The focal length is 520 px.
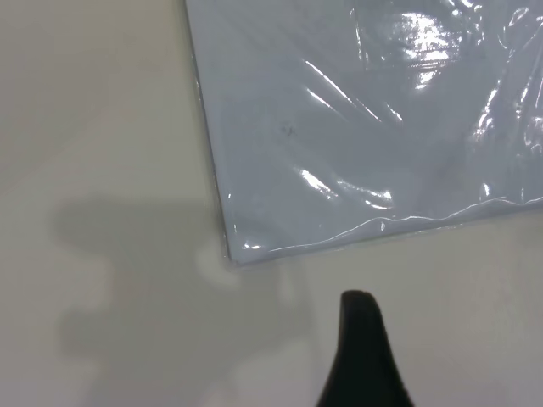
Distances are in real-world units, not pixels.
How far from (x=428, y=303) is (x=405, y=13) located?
0.670ft

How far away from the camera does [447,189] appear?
369 millimetres

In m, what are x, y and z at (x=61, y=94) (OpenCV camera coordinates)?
(-0.131, -0.070, 0.319)

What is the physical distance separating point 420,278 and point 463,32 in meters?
0.180

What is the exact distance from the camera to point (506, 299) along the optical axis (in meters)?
0.380

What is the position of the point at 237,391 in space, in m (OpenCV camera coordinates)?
(-0.025, 0.115, 0.330)

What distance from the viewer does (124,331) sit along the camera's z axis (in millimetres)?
317

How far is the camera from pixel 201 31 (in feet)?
1.112

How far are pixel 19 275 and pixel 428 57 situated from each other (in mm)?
302

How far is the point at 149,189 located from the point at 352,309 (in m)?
0.235

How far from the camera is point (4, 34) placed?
12.35 inches

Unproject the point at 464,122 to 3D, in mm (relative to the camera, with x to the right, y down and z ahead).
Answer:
(133, -62, 372)

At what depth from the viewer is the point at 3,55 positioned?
1.026 ft

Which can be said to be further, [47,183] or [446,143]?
[446,143]

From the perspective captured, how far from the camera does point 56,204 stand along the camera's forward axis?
0.314 metres

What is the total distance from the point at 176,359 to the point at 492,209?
0.245m

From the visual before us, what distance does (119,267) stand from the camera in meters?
0.319

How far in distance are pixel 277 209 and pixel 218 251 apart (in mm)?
47

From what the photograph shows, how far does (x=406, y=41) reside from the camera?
0.367 meters
